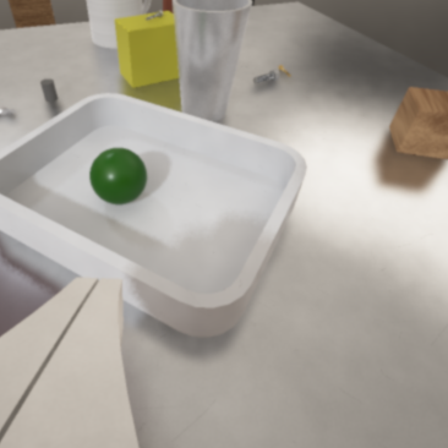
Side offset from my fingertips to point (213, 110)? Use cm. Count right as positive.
5.3
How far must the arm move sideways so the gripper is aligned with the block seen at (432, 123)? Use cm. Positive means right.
23.5
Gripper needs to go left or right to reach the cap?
left
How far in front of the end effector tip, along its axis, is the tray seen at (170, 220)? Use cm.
14.4
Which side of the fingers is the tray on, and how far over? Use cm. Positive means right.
1.5
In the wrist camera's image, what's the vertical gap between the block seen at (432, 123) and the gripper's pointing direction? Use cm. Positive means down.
-3.1
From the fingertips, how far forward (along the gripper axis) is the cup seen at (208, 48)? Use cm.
23.4
